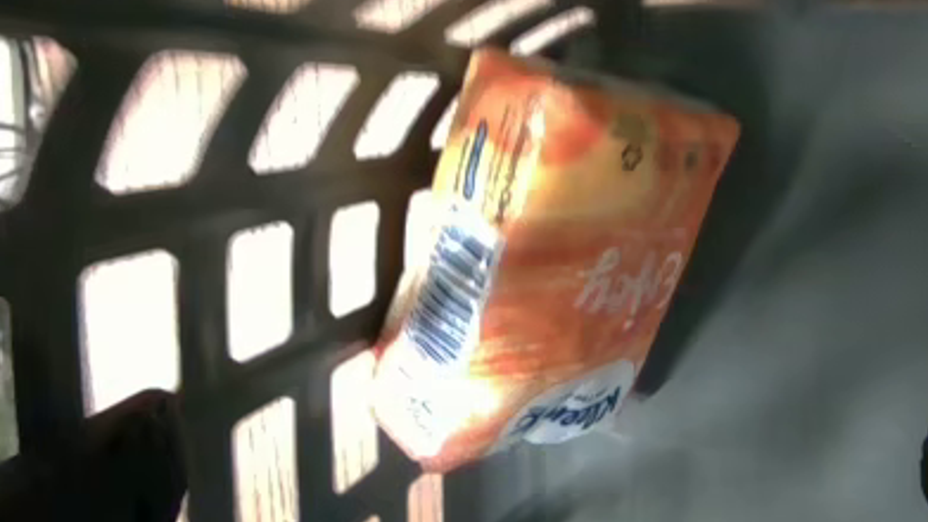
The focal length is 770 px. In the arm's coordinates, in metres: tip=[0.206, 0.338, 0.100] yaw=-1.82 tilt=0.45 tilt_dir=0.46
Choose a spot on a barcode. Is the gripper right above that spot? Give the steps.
Barcode: at (464, 257)
Going straight down, the gripper lands at: (624, 318)
Error right in the picture ≈ -0.025 m
Error up in the picture ≈ 0.012 m
Picture right, in the arm's axes = (cos(yaw), sin(yaw)) = (cos(-1.82), sin(-1.82)) = (-0.247, -0.969)
Picture up, in the arm's axes = (-sin(yaw), cos(yaw)) = (0.969, -0.247)
Move = error right · picture right + error up · picture up = -0.025 · (-0.247, -0.969) + 0.012 · (0.969, -0.247) = (0.018, 0.021) m
Target = tip + move = (0.206, 0.338) + (0.018, 0.021) = (0.224, 0.359) m
Distance to move = √(0.018² + 0.021²) = 0.028 m
Lined up (within 0.02 m)? 0.028 ≥ 0.02, so no
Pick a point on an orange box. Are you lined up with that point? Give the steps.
Orange box: at (585, 157)
Going straight down, the gripper lands at: (624, 318)
Error right in the picture ≈ -0.004 m
Error up in the picture ≈ 0.030 m
Picture right, in the arm's axes = (cos(yaw), sin(yaw)) = (cos(-1.82), sin(-1.82)) = (-0.247, -0.969)
Picture up, in the arm's axes = (-sin(yaw), cos(yaw)) = (0.969, -0.247)
Move = error right · picture right + error up · picture up = -0.004 · (-0.247, -0.969) + 0.030 · (0.969, -0.247) = (0.030, -0.004) m
Target = tip + move = (0.206, 0.338) + (0.030, -0.004) = (0.236, 0.334) m
Distance to move = √(0.030² + (-0.004)²) = 0.030 m
Lined up (within 0.02 m)? 0.030 ≥ 0.02, so no
